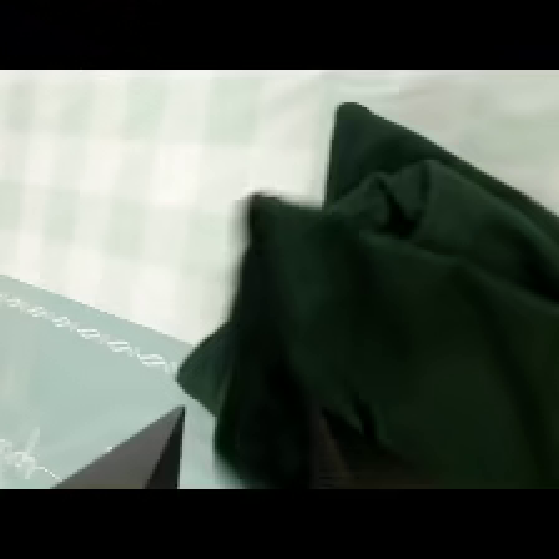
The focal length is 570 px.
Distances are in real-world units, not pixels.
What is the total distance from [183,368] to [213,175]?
0.110 m

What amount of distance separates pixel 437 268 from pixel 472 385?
0.044 metres

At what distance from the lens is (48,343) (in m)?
0.417

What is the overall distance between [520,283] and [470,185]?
0.136ft

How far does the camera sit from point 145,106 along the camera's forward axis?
35.7cm

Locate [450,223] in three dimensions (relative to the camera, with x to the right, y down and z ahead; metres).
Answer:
(0.078, -0.033, 0.214)

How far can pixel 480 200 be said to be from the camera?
0.214 meters

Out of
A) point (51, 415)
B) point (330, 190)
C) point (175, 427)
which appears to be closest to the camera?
point (175, 427)

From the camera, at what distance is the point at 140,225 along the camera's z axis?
36.2 centimetres

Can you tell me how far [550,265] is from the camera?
20.0 centimetres

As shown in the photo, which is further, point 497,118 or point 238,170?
point 238,170

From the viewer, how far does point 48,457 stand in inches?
16.34

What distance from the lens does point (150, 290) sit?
1.164 feet

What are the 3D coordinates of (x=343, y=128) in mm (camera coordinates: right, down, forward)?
(45, -81, 255)

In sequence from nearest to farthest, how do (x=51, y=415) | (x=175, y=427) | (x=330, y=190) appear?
(x=175, y=427) → (x=330, y=190) → (x=51, y=415)

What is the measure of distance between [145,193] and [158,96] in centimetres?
5.9

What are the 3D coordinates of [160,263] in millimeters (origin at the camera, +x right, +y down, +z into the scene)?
(-50, -29, 349)

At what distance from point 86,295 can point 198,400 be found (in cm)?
13.0

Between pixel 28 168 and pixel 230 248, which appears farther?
pixel 28 168

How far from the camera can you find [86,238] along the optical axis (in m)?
0.399

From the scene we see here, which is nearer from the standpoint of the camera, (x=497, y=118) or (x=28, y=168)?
(x=497, y=118)

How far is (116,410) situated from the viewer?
368mm

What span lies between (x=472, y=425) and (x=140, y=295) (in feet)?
0.723
